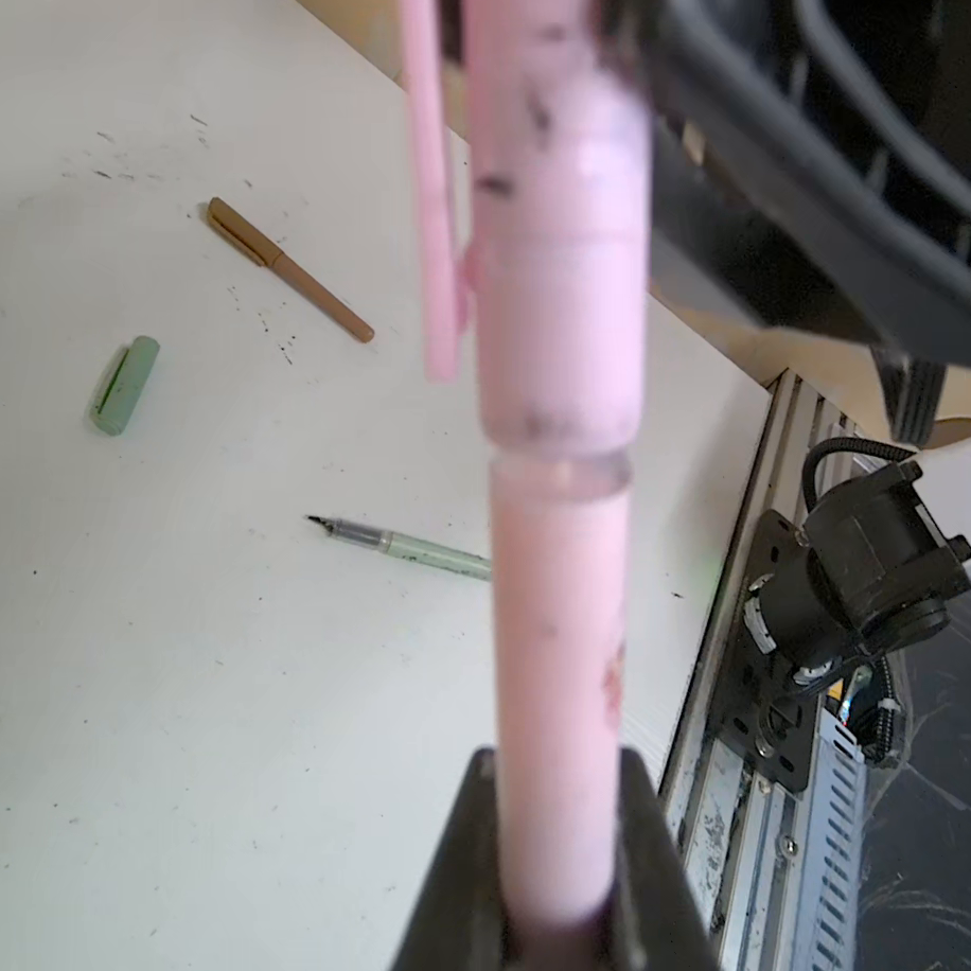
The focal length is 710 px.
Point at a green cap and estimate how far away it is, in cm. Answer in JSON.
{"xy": [122, 389], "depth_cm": 37.0}
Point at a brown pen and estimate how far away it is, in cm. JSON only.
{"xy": [316, 293], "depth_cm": 47.8}
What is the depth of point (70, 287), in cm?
40.1
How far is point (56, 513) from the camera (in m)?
0.328
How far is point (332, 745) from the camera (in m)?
0.327
